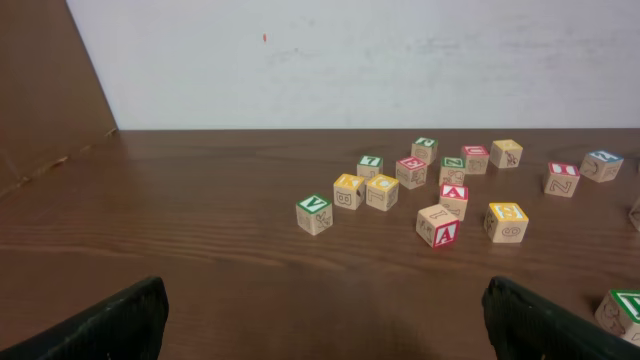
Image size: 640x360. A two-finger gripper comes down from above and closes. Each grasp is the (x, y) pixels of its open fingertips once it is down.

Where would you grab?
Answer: [[533, 181], [582, 189]]

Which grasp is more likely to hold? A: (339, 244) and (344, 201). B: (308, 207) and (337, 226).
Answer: B

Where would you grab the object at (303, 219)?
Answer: [[291, 232], [333, 206]]

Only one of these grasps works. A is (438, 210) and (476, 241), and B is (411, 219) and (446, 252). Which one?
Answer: B

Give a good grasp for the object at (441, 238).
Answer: [[408, 244], [466, 225]]

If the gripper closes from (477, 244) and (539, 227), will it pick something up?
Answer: Yes

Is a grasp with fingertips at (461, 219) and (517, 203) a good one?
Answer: No

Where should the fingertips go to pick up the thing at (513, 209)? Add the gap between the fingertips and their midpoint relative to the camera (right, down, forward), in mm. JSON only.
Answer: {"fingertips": [[478, 230], [527, 229]], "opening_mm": 51, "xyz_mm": [191, 52, 342]}

